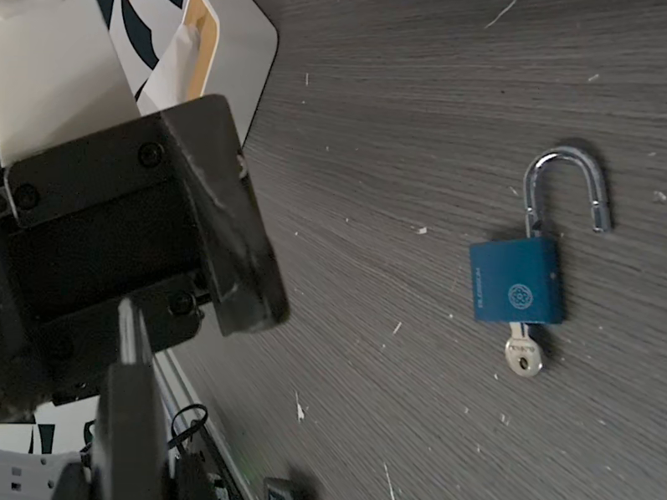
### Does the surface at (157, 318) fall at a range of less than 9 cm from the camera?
No.

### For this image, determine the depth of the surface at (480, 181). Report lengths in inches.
It's about 13.0 in away.

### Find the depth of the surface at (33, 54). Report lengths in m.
0.146 m or so.

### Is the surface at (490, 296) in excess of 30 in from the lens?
No.

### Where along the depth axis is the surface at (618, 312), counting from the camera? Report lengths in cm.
I'd say 27.5 cm.

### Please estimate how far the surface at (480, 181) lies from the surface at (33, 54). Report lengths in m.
Around 0.242 m, point to point.

